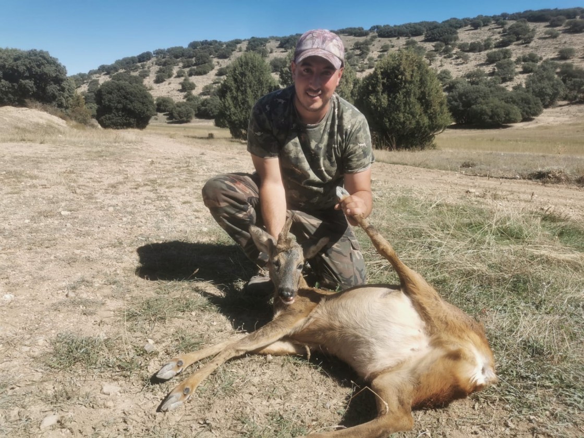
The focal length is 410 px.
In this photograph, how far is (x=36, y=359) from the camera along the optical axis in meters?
2.78

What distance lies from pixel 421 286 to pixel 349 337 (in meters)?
0.64

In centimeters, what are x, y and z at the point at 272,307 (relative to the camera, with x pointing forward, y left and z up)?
(381, 18, -82)

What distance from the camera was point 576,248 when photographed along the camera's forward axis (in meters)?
4.73

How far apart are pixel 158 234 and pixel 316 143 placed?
2708 millimetres

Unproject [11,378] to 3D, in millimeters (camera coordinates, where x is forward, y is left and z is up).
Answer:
(2576, 1755, -997)

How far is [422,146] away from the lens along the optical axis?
2161cm

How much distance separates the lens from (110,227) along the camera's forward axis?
5.59 metres

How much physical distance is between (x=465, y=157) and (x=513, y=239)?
10936 millimetres

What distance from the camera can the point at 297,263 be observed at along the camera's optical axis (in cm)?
336

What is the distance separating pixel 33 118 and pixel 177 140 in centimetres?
795

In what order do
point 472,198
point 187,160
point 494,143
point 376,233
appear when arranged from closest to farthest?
point 376,233 → point 472,198 → point 187,160 → point 494,143

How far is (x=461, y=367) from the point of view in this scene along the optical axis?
2.55 meters

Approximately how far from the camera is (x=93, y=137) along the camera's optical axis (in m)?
16.5

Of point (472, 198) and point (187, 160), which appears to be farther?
point (187, 160)

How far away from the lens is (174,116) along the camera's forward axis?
60.0 m

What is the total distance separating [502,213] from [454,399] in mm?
3680

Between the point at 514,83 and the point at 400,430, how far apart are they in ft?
228

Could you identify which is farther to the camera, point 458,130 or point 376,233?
point 458,130

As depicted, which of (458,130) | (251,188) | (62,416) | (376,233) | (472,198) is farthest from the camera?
(458,130)

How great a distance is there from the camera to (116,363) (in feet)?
9.18

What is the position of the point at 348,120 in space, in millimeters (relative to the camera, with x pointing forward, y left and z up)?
(3994, -544, 954)
